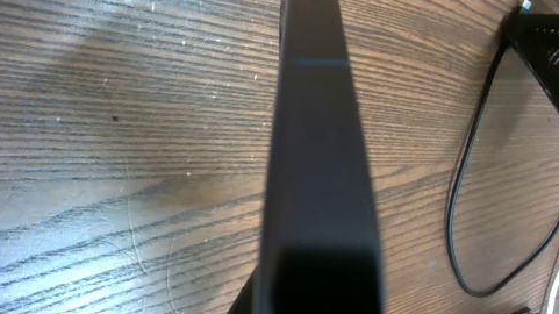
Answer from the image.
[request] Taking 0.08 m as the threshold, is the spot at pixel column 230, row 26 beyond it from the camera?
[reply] Yes.
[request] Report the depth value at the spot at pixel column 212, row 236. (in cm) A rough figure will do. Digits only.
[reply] 21
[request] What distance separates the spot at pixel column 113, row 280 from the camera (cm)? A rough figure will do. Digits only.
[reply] 19
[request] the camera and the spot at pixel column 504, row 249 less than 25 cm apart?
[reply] No.
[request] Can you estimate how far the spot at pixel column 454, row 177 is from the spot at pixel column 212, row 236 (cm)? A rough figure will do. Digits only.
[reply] 22
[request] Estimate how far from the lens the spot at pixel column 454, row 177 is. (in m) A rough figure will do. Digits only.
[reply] 0.33
